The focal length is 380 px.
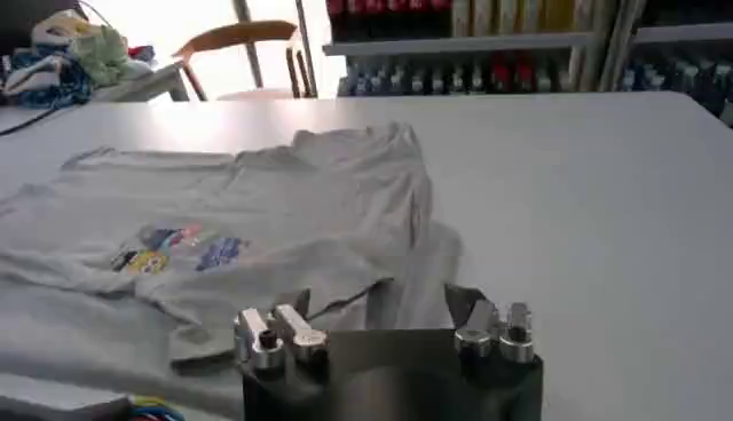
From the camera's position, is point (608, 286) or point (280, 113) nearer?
point (608, 286)

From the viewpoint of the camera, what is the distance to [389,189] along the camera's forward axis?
439mm

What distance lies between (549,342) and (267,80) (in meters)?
2.20

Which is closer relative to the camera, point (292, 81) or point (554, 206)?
point (554, 206)

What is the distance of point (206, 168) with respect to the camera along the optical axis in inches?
20.82

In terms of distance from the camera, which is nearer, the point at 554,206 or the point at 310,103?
the point at 554,206

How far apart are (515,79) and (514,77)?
21mm

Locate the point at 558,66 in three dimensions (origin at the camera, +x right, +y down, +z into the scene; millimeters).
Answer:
(665, -534, 1333)

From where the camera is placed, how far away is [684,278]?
30.1 cm

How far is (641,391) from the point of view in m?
0.23

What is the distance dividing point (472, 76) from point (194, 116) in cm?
101.6

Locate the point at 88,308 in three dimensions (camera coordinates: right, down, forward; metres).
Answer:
(-0.251, 0.080, 0.334)

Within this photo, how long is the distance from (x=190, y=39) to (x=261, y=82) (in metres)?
0.50

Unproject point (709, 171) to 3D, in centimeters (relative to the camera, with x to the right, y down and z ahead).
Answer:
(37.2, -5.1, 41.3)

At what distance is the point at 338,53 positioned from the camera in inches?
54.42

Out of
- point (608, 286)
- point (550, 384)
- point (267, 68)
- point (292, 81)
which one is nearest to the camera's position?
point (550, 384)

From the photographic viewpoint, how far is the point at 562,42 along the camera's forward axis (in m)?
1.18

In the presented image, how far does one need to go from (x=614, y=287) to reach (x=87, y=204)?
0.59 metres

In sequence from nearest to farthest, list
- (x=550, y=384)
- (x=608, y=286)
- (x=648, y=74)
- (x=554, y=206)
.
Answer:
(x=550, y=384), (x=608, y=286), (x=554, y=206), (x=648, y=74)

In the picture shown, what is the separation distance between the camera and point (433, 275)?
1.069ft

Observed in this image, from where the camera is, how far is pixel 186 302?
0.33 meters

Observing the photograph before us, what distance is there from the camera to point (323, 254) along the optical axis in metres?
0.35

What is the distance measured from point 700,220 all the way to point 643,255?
8.6cm
